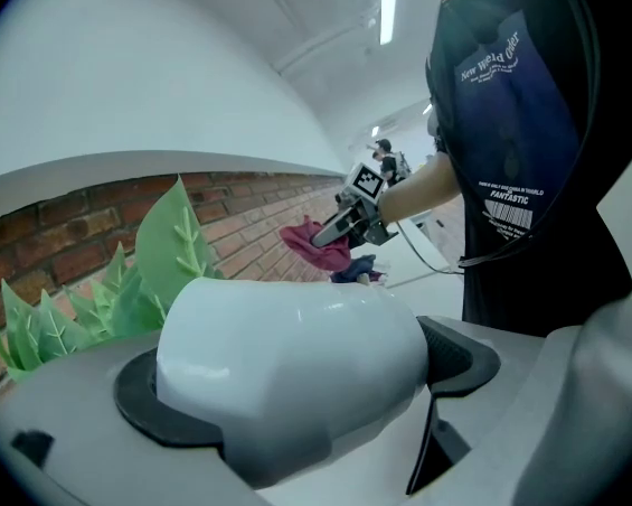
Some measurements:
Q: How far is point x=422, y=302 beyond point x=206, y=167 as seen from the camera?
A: 11.2 cm
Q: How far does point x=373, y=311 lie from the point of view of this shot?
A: 7.1 cm
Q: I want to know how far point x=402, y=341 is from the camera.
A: 6.4 cm
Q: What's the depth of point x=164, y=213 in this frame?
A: 8.0 cm
